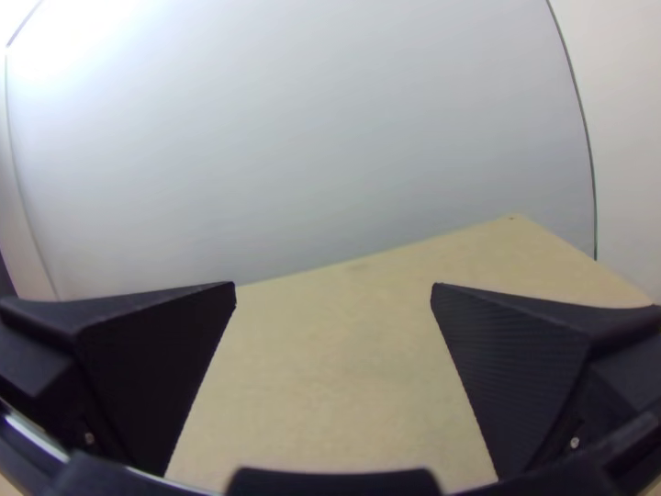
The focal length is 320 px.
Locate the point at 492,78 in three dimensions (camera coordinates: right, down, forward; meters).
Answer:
(0.344, -0.347, 0.530)

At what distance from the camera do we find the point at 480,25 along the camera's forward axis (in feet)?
1.61

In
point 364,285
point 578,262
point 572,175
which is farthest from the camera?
point 572,175

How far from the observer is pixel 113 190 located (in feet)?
2.38

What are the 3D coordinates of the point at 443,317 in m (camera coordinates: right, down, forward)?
(0.037, 0.023, 0.097)

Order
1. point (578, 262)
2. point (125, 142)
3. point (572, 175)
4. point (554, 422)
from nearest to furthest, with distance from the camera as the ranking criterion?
point (554, 422) → point (578, 262) → point (572, 175) → point (125, 142)

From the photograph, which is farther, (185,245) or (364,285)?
(185,245)

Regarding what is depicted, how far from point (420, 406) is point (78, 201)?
1.06 m

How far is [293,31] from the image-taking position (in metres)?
0.54

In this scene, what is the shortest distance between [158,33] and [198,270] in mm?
624

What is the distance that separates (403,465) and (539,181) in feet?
2.17

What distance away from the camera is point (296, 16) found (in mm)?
529

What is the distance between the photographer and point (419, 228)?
2.161 feet

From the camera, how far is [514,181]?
1.970 ft

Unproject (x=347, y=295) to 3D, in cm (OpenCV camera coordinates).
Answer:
(2.4, 6.9, 45.5)

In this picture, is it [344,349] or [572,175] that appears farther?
[572,175]

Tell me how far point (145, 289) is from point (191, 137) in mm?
477

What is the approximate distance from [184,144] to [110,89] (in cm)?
32.2

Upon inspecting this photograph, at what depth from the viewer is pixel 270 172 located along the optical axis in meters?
0.65

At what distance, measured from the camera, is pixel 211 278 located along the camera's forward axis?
2.518 feet

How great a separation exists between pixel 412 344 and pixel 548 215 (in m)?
0.56

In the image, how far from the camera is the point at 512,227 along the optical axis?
1.510 feet

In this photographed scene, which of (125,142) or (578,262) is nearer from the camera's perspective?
(578,262)
